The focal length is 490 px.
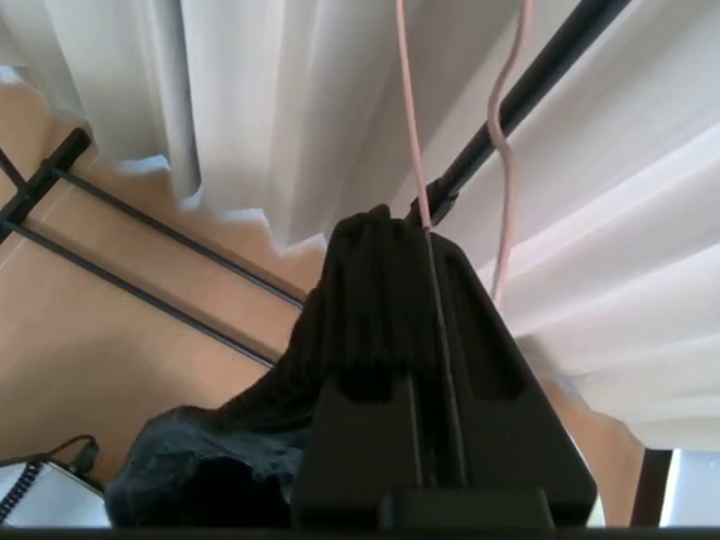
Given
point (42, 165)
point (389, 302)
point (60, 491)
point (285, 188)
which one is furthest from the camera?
point (42, 165)

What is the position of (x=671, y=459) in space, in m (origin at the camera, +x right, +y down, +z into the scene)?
(0.814, 0.496, 1.238)

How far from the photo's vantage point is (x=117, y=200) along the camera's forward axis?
3.964ft

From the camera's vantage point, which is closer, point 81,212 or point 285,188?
point 285,188

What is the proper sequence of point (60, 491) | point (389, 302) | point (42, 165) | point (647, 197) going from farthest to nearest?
point (42, 165) → point (60, 491) → point (647, 197) → point (389, 302)

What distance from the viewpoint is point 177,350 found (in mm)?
1144

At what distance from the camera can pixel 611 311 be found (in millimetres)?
865

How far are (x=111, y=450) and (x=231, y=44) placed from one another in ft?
2.82

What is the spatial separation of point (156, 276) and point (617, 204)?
1.00 meters

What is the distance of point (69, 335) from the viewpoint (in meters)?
1.10

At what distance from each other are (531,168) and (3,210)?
1140 mm

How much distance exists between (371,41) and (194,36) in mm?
256

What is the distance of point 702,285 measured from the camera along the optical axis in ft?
2.28

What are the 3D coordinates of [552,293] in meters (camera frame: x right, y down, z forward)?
(0.363, 0.044, 0.904)

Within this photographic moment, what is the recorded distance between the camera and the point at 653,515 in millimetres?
1208

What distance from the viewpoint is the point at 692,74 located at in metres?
0.45

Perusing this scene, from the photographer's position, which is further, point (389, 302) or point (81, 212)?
point (81, 212)

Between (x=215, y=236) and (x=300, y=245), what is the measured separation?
218 mm

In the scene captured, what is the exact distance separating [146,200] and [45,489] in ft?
2.28

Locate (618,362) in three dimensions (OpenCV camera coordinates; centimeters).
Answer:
(56.2, 20.0, 103.6)

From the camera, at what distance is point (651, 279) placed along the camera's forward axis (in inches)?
28.11

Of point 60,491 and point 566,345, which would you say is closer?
point 60,491

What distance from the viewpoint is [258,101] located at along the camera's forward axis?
2.745ft
